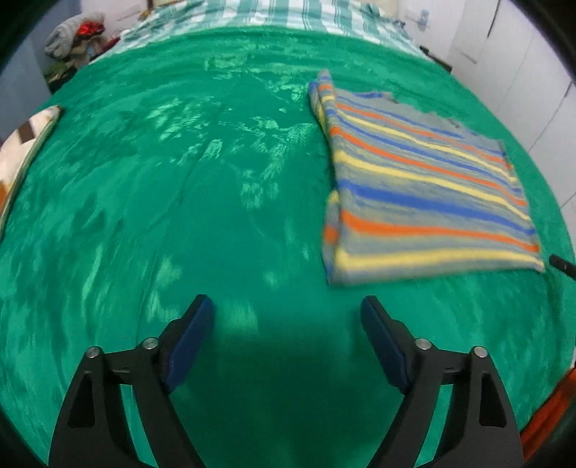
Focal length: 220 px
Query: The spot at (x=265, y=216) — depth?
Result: 16.7 cm
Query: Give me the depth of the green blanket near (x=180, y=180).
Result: 17.5 cm
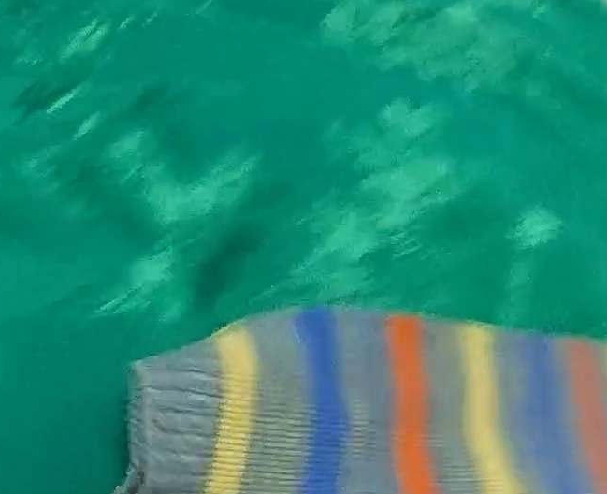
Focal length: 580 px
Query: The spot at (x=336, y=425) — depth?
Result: 12.5 cm
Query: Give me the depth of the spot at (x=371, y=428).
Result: 12.8 cm
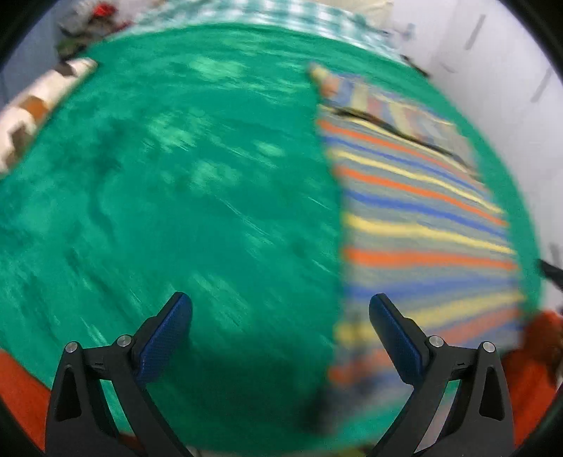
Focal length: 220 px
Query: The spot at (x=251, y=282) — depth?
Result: 12.6 cm
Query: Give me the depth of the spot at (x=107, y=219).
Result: 12.3 cm
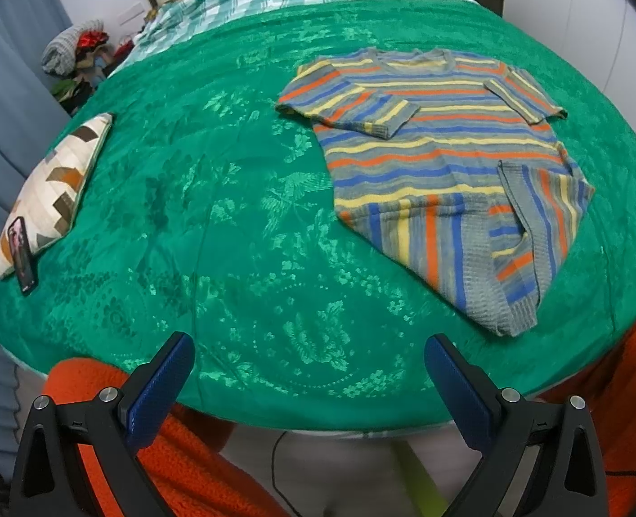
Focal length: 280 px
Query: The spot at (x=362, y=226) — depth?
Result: 24.7 cm
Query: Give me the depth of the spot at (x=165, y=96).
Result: 47.0 cm
